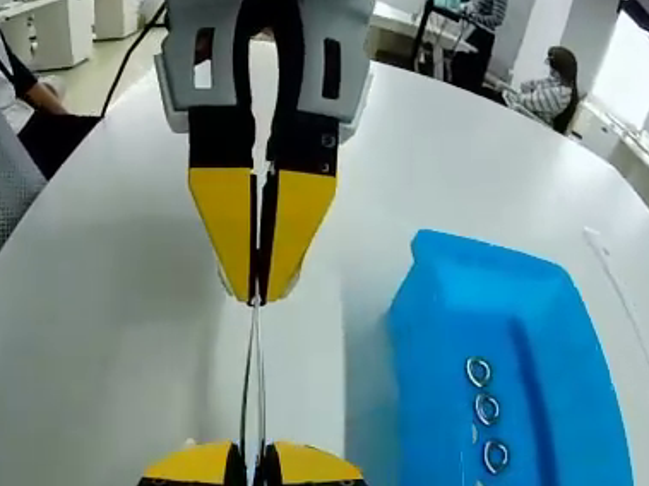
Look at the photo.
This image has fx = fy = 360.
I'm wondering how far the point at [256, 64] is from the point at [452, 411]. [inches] approx 20.7 in
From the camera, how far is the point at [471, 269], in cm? About 19.5 cm from the camera.
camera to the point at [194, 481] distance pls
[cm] Somewhere near 7.0 cm.
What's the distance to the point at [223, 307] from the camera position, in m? Somewhere near 0.182 m.
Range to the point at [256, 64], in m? 0.497 m, roughly.
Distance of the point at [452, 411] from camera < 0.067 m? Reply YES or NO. NO
